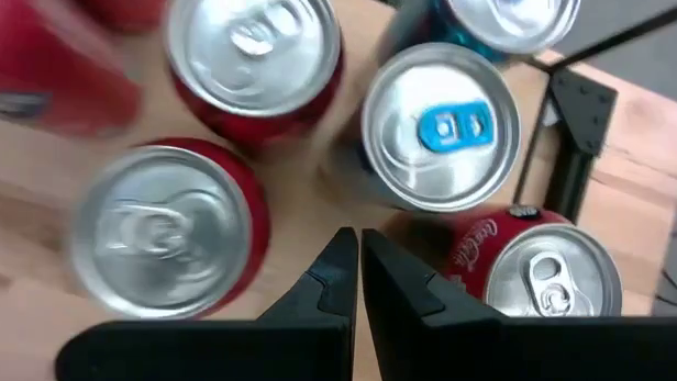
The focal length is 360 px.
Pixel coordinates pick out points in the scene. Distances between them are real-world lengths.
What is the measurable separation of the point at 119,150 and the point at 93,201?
133 millimetres

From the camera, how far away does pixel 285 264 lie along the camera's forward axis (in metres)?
0.278

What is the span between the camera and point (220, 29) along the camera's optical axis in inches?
4.45

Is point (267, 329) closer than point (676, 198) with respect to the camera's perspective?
Yes

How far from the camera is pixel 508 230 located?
0.429ft

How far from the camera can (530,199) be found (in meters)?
0.309

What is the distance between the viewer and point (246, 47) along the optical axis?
0.372ft

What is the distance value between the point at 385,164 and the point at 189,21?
77 mm

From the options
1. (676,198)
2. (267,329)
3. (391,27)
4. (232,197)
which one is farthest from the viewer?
(676,198)

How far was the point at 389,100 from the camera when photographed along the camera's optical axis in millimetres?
111

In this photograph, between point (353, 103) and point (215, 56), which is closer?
point (215, 56)

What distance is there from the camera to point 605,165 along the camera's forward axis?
1.050 ft

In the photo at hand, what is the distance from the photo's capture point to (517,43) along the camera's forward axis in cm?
11.5

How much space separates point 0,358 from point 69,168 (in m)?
0.155

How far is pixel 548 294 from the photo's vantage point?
12.7 cm

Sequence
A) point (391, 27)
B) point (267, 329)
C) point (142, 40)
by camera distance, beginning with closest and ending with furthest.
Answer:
point (267, 329), point (391, 27), point (142, 40)

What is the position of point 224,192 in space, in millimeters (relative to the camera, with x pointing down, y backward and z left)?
(1, -113, 36)

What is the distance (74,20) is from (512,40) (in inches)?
6.77

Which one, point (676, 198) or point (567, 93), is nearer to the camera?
point (567, 93)

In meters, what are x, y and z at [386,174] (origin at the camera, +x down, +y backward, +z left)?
(-0.005, -0.108, -0.014)

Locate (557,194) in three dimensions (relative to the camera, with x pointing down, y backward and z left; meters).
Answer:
(0.004, -0.301, -0.184)

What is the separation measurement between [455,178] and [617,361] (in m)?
0.080

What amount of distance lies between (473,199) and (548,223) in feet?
0.124
